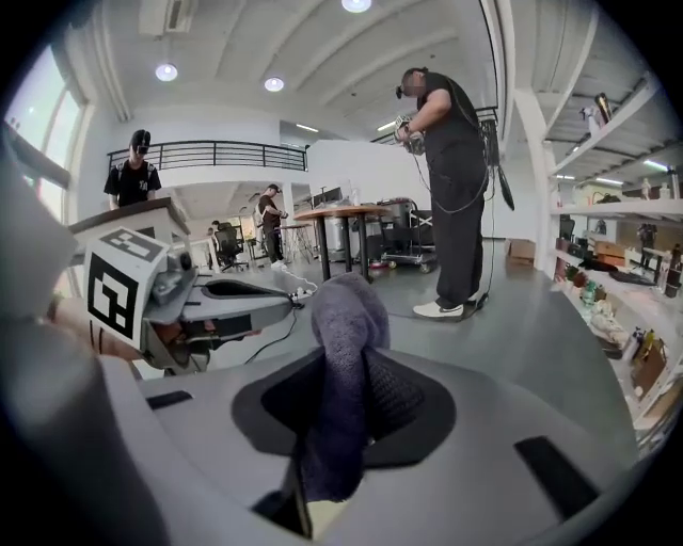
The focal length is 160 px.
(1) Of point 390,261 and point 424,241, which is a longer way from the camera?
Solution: Point 424,241
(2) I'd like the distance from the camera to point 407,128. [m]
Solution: 0.77 m
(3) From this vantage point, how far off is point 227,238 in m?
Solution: 3.26 m
